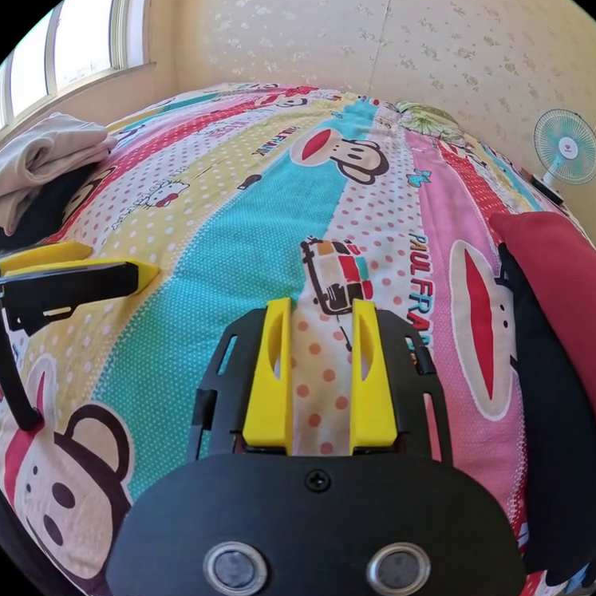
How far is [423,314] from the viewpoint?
18.5cm

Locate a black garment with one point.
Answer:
(557, 412)

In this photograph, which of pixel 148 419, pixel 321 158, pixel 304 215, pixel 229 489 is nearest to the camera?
pixel 229 489

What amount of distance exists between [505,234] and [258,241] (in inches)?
12.11

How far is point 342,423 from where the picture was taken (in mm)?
135

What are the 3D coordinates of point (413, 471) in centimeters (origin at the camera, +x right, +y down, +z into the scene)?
(2.8, 4.4, 4.1)

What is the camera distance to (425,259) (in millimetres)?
227

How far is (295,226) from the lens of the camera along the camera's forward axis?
23.5cm

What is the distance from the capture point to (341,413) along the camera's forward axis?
139mm

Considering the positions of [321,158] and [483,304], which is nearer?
[483,304]

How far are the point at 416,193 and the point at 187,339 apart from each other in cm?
37.9

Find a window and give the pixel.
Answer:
(78,45)

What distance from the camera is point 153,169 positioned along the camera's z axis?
299mm

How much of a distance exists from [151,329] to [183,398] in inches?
2.42

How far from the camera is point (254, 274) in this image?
193mm

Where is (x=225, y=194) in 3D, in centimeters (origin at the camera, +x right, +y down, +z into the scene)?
(-9.2, -12.9, 25.8)

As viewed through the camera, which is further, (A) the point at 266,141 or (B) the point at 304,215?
(A) the point at 266,141

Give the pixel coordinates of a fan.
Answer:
(567,148)

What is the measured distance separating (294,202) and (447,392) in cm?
25.6

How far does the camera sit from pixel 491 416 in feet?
0.410
